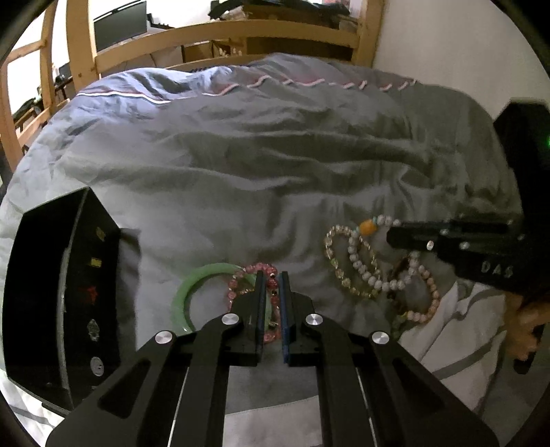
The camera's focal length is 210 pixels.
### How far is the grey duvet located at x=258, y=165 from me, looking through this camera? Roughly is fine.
approximately 23 cm

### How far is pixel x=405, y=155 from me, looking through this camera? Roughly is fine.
approximately 25 cm

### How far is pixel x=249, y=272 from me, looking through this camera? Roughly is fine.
approximately 16 cm

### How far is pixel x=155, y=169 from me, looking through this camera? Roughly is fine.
approximately 19 cm

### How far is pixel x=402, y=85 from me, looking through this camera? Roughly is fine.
approximately 43 cm

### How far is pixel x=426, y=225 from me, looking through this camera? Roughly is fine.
approximately 13 cm

